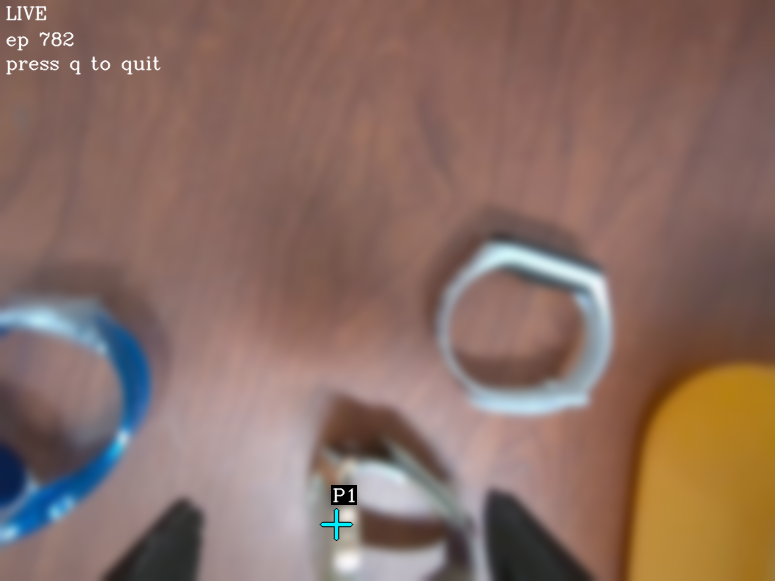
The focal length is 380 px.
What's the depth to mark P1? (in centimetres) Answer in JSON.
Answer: {"estimate_cm": 12.9}
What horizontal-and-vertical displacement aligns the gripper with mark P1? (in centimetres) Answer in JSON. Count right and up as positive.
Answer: {"right_cm": -0.4, "up_cm": -3.8}
